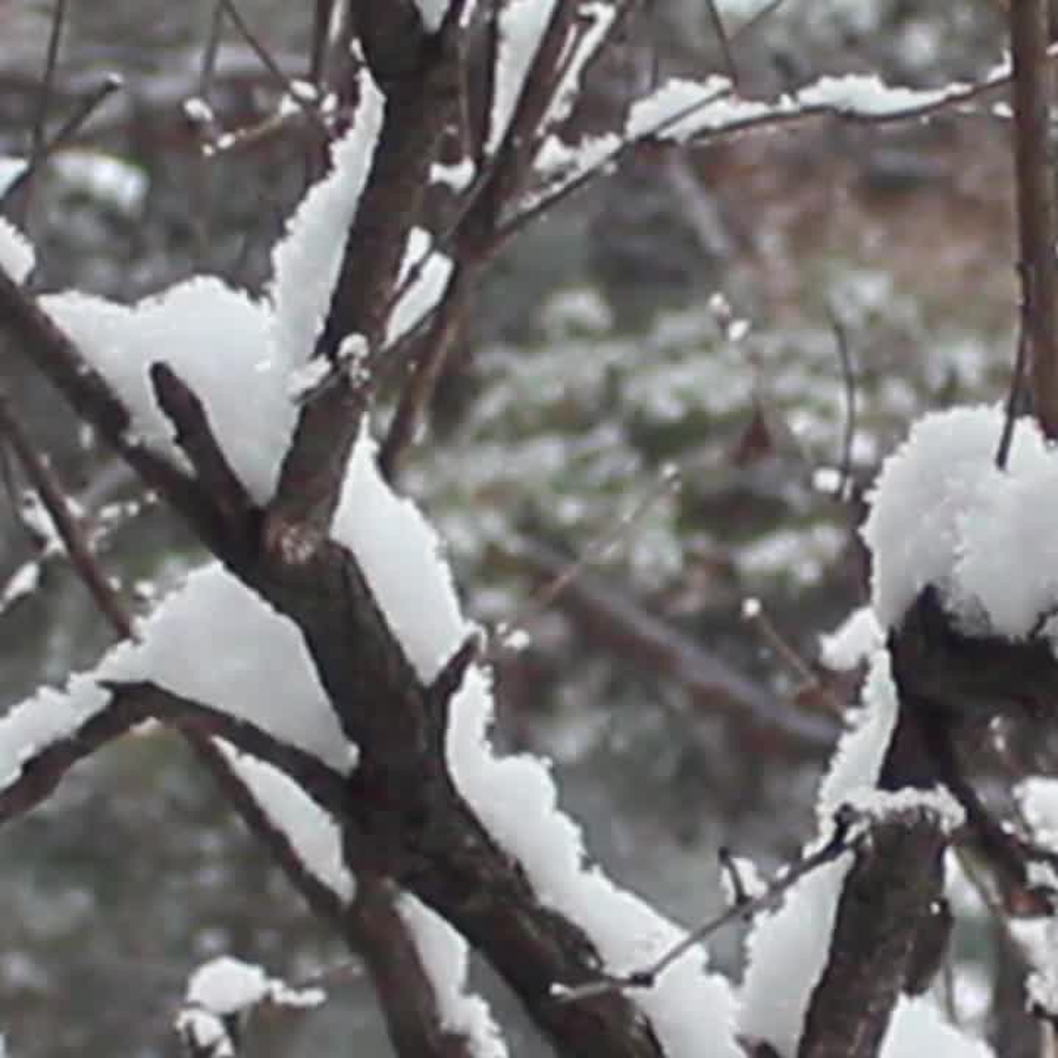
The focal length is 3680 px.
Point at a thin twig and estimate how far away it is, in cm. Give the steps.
Pixel: (720, 917)
Endpoints: (559, 999), (857, 835)
Apparent size = √((857 − 559)² + (999 − 835)²) = 340 px
True size ≈ 11.5 cm
Distance = focal length × true size ÷ apparent size = 3680 × 11.5 ÷ 340 = 124.5 cm
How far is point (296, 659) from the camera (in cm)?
141.0
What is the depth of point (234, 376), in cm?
137.7
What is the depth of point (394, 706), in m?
1.38
